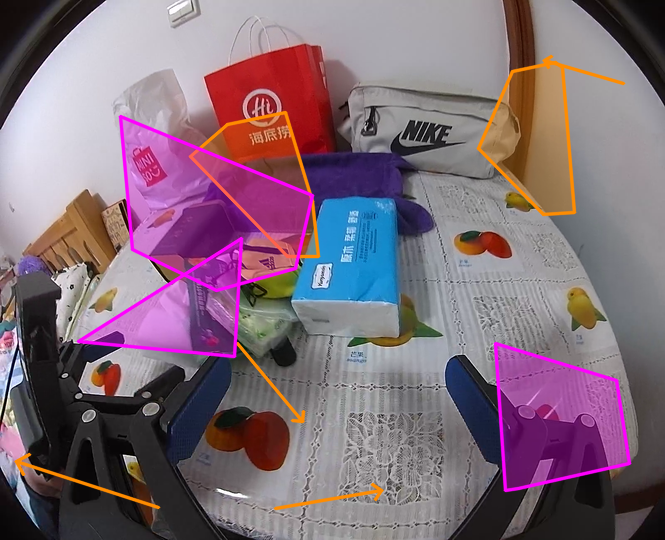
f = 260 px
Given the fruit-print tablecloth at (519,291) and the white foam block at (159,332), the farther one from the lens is the fruit-print tablecloth.
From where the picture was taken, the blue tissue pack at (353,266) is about 21.7 cm away.
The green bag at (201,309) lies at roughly 22.3 cm from the camera.
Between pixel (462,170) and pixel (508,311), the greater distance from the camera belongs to pixel (462,170).
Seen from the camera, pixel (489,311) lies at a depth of 23.0 cm.
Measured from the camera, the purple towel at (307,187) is 44.2 cm away.
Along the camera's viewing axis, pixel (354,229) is 24.9 cm out.
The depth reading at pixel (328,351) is 22.9 cm.
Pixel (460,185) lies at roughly 40.2 cm from the camera.
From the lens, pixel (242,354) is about 23.1 cm away.
